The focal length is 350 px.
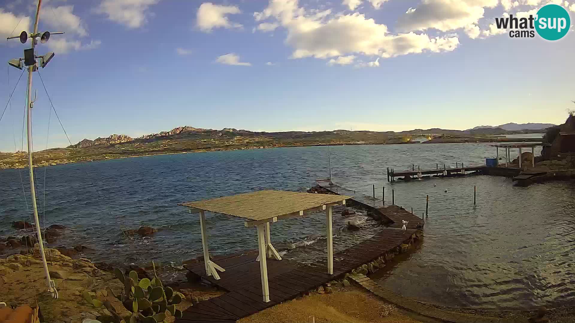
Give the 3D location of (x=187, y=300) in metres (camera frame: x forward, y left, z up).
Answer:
(11.28, 3.27, -4.55)

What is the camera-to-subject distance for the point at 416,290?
12.9 metres

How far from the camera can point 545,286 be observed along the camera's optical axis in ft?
42.1

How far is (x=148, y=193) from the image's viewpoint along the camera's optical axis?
51500mm

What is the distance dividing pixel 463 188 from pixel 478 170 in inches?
564

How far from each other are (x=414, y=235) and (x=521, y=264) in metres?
5.04

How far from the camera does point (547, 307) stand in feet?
36.3

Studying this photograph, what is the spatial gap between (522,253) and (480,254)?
1.86 metres

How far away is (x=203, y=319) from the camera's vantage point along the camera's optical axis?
368 inches

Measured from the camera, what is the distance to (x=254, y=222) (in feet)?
31.4

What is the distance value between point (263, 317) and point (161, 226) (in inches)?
807

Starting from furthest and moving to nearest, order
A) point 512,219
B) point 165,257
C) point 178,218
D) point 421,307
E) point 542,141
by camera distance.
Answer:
point 542,141, point 178,218, point 512,219, point 165,257, point 421,307

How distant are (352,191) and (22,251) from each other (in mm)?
30842

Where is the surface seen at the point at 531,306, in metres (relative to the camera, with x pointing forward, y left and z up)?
(11.41, -8.06, -4.78)

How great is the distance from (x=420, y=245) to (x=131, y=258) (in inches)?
623

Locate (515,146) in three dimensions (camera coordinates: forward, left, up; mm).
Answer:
(43250, -28472, 1816)

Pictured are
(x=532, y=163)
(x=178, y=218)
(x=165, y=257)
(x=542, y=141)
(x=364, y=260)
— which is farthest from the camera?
(x=542, y=141)

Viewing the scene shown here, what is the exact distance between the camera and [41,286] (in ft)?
37.8

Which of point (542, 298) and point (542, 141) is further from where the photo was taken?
point (542, 141)

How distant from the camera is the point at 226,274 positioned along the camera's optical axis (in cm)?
1290

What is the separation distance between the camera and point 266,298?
1034 centimetres

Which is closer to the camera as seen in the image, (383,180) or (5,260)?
(5,260)

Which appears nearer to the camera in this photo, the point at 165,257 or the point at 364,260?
the point at 364,260
